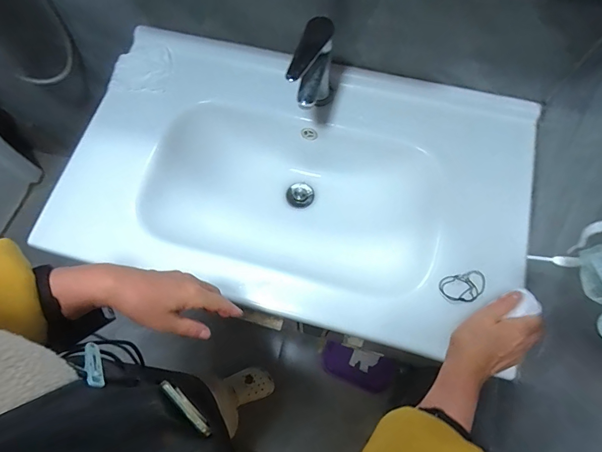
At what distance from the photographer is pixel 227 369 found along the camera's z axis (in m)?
1.266

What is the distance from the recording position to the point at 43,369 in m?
0.272

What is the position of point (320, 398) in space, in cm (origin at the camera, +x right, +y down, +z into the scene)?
(6.3, 54.6, 118.3)

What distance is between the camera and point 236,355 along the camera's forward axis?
1278 millimetres

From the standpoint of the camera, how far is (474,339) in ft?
1.368

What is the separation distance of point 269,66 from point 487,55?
37.1 cm

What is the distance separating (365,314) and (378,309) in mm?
21

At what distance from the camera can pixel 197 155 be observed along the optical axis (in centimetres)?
72.3

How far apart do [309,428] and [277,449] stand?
0.388 feet

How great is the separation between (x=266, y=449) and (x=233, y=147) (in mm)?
946

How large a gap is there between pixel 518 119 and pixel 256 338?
3.323ft

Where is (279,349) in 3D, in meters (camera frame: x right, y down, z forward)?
(-0.074, 0.426, 1.288)

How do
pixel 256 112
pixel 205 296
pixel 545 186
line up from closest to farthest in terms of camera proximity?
pixel 205 296
pixel 545 186
pixel 256 112

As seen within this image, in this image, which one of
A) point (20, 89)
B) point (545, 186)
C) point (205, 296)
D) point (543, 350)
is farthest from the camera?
point (20, 89)

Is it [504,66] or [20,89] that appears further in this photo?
[20,89]

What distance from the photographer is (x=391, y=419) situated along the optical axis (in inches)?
14.37

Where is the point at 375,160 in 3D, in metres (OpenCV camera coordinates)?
(0.143, -0.125, 0.719)

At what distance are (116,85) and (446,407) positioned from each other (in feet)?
2.431

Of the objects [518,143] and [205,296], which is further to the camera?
[518,143]

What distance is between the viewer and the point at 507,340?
0.421 metres

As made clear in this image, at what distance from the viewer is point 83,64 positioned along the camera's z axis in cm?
92.7

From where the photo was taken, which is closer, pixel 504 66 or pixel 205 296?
pixel 205 296

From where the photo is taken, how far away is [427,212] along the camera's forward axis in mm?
694
